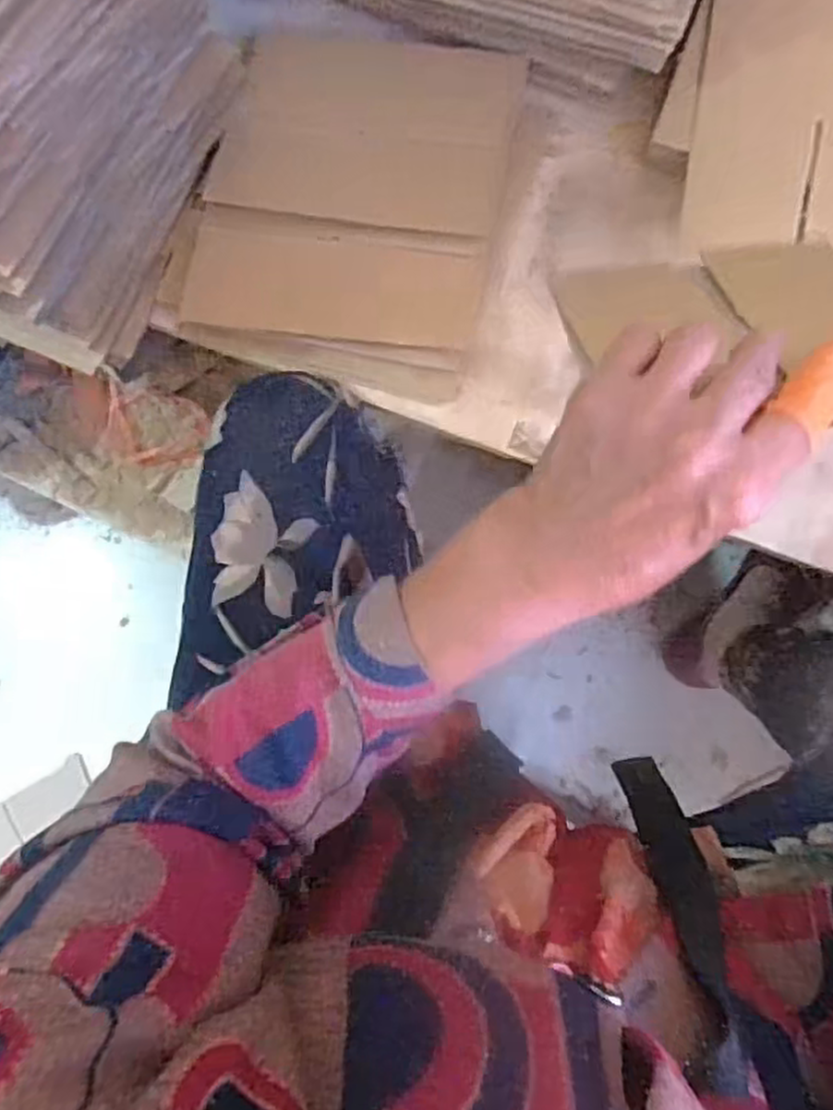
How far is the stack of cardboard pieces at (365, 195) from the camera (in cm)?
50.3
